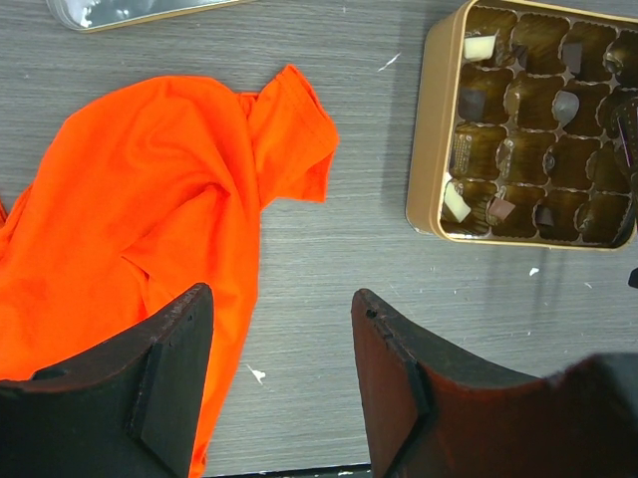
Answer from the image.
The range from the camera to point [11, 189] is 313 millimeters.
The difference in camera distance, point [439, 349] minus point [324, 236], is -285 millimeters.
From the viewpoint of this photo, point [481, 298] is 421 millimeters away.
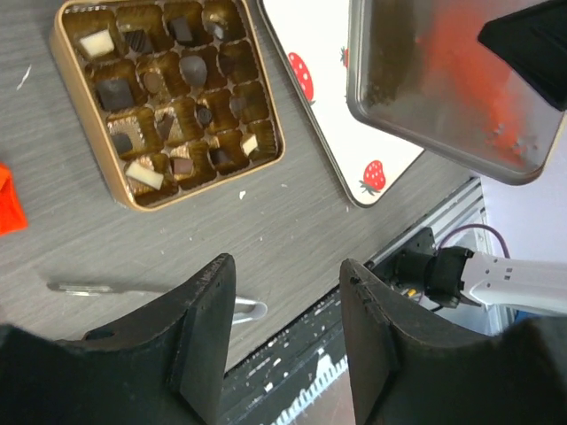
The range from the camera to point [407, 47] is 288 millimeters.
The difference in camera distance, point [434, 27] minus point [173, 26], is -101 millimeters.
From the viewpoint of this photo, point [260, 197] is 488 millimeters away.
